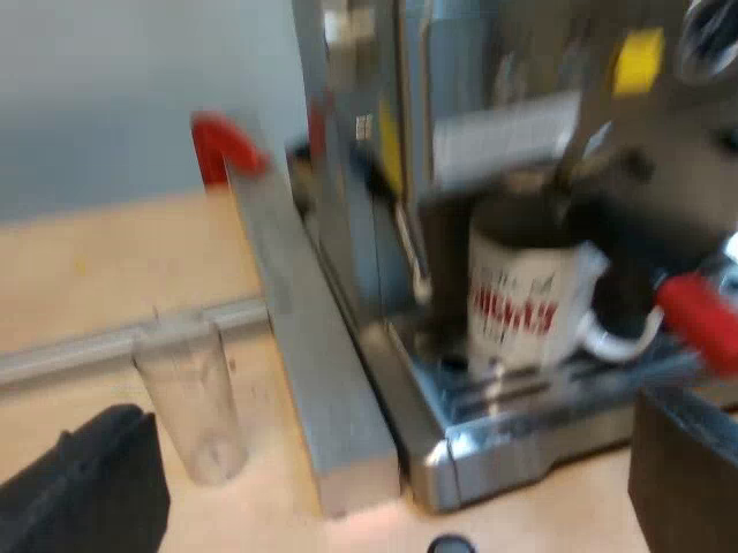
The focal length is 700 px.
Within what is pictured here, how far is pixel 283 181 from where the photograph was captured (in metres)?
0.68

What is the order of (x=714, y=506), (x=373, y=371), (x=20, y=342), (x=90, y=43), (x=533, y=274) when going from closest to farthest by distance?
(x=714, y=506) → (x=533, y=274) → (x=373, y=371) → (x=20, y=342) → (x=90, y=43)

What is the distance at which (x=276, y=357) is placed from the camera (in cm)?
55.1

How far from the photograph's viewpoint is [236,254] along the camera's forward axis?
66.4 cm

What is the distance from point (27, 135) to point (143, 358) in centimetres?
67.0

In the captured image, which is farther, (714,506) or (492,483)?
(492,483)

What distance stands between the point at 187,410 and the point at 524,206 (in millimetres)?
241

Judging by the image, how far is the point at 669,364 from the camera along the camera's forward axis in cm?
45.2

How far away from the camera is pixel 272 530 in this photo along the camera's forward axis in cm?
43.2

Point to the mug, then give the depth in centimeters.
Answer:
(525, 304), 42.5 centimeters

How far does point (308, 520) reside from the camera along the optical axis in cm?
43.6

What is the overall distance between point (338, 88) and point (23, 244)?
47.1cm

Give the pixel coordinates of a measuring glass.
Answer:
(190, 398)

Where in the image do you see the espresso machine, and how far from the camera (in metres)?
(382,138), 0.328 metres

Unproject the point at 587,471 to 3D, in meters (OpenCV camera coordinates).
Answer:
(0.135, 0.115, 0.453)

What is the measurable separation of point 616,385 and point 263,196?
0.37 metres

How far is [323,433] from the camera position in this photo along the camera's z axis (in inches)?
16.93

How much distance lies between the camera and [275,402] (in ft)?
1.69

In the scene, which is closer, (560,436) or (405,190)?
(405,190)

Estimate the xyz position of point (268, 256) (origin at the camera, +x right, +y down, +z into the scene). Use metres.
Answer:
(-0.092, -0.032, 0.584)
